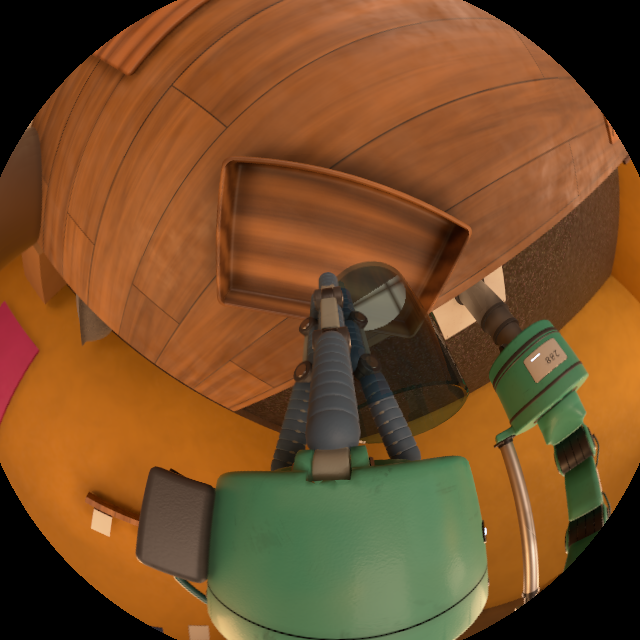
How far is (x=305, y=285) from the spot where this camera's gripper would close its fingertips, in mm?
107

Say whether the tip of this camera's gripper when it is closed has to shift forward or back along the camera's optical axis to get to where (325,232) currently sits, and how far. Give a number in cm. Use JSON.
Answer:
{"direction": "forward", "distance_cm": 5.5}

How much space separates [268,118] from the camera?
14.5 centimetres

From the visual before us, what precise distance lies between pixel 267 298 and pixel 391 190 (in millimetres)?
201

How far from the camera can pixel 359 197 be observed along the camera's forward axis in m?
0.203

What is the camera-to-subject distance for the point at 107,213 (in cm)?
17.9

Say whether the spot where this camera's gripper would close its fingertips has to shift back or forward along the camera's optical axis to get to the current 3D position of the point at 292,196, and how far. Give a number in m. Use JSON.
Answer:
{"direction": "forward", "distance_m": 0.027}

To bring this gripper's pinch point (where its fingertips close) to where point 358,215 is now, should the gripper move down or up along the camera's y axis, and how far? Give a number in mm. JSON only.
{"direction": "up", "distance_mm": 99}

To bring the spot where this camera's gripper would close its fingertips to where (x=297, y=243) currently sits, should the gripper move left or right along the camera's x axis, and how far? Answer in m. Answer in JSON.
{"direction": "left", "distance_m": 0.035}

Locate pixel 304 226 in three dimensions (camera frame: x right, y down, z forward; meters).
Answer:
(-0.018, -0.107, 0.225)

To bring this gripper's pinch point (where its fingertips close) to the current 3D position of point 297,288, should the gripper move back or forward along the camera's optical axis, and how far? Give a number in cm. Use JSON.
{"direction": "forward", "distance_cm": 10.3}

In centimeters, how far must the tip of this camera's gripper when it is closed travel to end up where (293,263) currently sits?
10.3

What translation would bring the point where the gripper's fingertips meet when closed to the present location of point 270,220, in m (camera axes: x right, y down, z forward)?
(-0.065, -0.095, 0.044)

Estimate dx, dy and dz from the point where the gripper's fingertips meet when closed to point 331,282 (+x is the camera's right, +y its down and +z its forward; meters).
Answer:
(0.000, -0.009, -0.018)

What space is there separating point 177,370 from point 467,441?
9.873 ft

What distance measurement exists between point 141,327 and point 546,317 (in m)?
3.191

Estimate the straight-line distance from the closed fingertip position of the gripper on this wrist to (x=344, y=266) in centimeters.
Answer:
9.9

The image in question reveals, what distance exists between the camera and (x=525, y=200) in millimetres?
174

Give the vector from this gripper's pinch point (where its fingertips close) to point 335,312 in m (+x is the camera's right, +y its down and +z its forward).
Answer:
(0.000, 0.014, -0.055)

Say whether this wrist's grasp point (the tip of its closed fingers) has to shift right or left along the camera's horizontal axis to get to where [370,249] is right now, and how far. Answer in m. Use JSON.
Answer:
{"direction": "right", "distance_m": 0.053}
